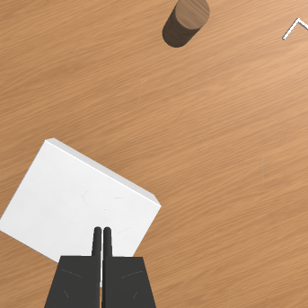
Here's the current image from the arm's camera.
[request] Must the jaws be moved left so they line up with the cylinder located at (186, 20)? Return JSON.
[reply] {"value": false}
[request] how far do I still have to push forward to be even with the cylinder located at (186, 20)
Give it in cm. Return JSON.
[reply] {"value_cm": 10.1}
